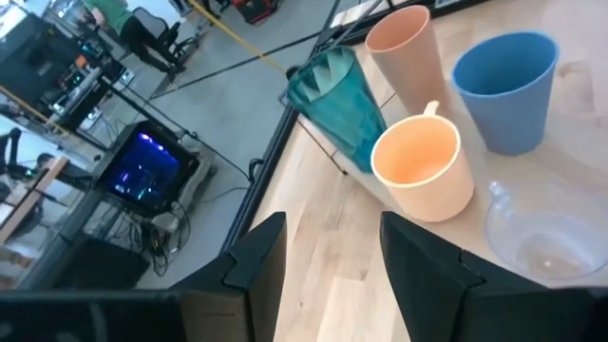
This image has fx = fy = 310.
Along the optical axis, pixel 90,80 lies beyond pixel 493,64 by 2.2 m.
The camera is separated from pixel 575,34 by 0.4 m.
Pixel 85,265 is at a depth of 2.0 m.
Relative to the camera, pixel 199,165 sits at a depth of 2.4 m.
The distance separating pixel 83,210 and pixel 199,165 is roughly 0.9 m.
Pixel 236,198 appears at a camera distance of 2.1 m.
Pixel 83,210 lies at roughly 2.2 m from the camera.
